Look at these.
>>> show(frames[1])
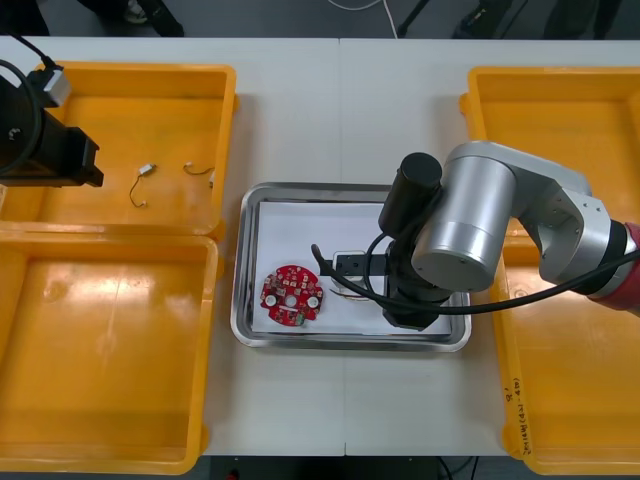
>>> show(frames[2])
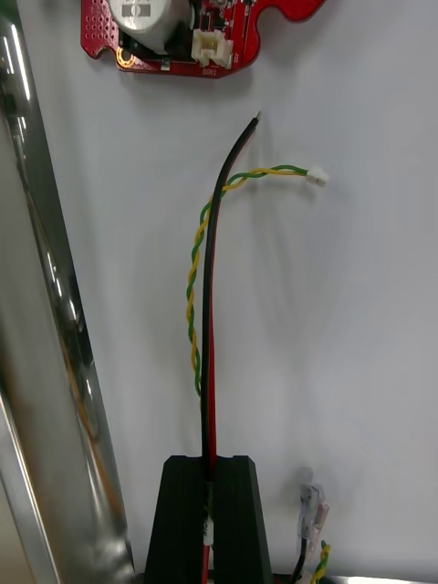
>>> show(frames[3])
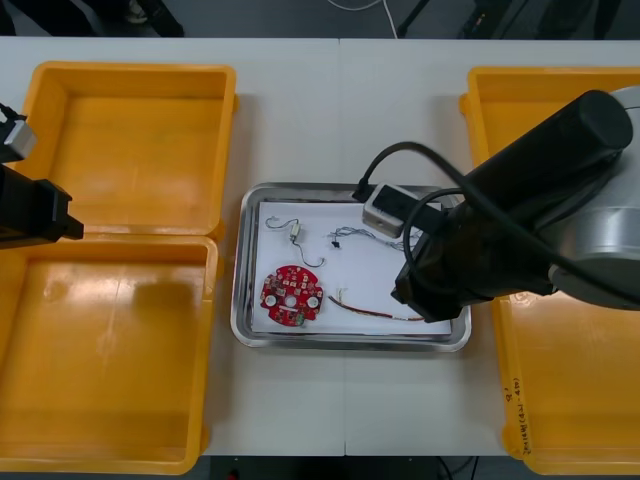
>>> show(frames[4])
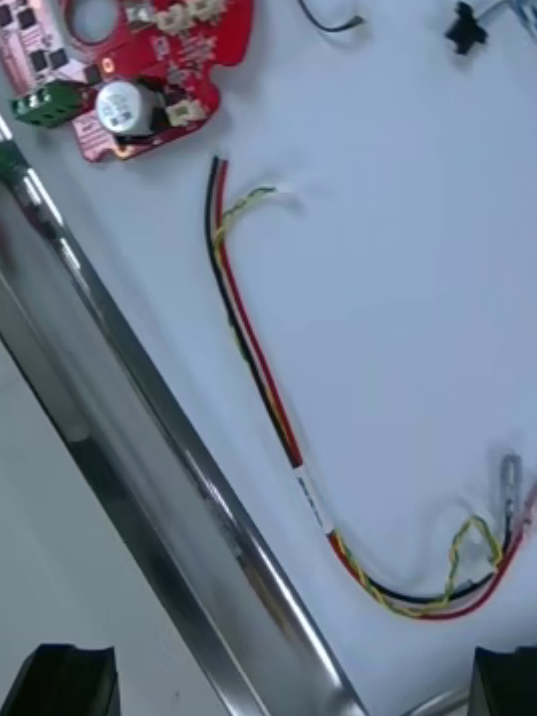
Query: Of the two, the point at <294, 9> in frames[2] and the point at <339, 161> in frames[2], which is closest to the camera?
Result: point at <294, 9> in frames[2]
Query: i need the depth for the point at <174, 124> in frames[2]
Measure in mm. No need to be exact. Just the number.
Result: 107
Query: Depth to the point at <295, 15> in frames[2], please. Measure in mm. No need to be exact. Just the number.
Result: 84
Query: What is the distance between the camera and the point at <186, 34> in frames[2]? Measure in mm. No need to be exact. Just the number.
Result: 85
